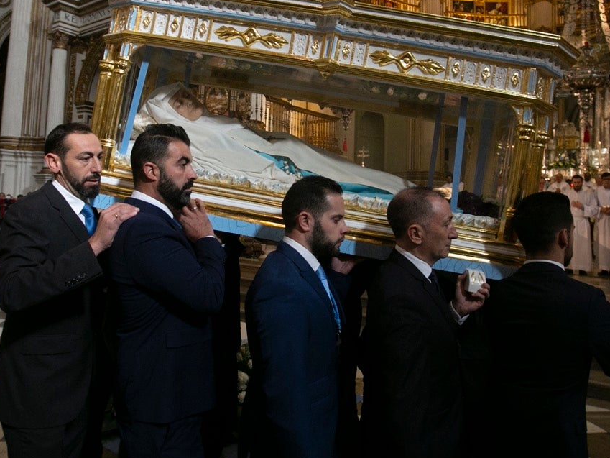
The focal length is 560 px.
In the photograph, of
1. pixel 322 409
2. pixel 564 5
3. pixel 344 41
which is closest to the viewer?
pixel 322 409

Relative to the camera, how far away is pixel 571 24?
38.4ft

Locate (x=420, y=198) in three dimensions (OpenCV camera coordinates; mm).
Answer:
(370, -104, 1813)

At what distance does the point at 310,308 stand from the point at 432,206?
51 cm

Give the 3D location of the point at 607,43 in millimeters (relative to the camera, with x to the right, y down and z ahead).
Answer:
(6103, -3761, 11214)

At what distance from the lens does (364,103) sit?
3144 millimetres

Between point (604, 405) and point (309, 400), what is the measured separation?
3598 mm

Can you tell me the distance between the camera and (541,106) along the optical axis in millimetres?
2616

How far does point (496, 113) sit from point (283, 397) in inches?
78.8

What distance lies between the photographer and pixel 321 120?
12.4ft

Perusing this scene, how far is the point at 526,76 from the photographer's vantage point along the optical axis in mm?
2602

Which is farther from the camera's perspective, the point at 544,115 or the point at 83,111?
the point at 83,111

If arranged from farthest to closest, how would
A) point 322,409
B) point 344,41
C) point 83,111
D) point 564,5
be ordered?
point 564,5, point 83,111, point 344,41, point 322,409

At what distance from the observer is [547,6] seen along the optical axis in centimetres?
1681

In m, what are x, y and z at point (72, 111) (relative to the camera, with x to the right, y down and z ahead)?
(-4.78, -2.41, 11.22)

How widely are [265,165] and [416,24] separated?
0.98 meters

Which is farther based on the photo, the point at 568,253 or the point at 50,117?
the point at 50,117

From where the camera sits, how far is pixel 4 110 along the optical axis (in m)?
11.6

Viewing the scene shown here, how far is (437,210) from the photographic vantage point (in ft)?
5.85

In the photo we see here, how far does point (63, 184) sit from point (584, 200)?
875cm

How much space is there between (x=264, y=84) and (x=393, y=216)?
5.14ft

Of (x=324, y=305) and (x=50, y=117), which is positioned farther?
(x=50, y=117)

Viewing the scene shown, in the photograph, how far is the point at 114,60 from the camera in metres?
2.64
